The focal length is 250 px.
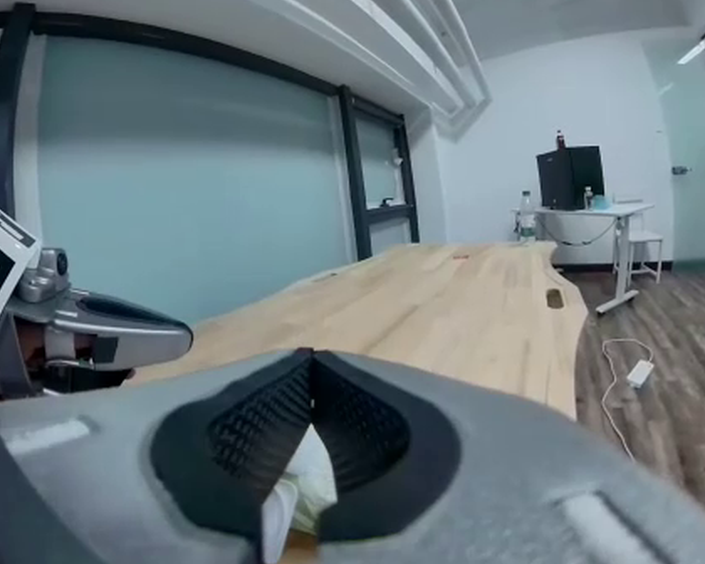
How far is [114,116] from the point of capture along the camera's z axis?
0.517m

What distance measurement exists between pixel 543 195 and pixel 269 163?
233.9 cm

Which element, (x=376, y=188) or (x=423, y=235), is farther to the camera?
(x=423, y=235)

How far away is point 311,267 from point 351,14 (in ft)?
4.695

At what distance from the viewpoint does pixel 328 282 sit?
0.851m

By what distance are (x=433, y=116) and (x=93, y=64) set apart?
2470mm

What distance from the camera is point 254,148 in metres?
1.008

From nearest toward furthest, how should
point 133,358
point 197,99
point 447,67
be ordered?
point 133,358, point 197,99, point 447,67

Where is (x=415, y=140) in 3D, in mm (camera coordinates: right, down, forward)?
(618, -1265, 2092)

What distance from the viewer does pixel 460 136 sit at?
8.953 feet

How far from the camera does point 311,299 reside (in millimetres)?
698

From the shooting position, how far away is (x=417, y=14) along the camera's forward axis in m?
0.938

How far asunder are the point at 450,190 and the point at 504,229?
798 mm

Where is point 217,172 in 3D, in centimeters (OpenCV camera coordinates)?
(-55.8, -44.5, 88.7)

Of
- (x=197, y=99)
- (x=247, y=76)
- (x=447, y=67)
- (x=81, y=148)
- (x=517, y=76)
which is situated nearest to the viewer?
(x=81, y=148)

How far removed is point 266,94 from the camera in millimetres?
1001

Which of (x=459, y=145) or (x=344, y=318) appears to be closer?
(x=344, y=318)

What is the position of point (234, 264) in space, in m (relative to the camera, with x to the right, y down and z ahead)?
(-0.508, -0.063, 1.022)

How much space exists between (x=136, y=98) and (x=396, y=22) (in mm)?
1415

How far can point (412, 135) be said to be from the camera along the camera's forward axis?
2.089 metres

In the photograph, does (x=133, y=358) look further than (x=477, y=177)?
No

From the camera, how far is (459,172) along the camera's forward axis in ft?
9.477

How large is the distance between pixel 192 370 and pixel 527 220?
49.03 inches
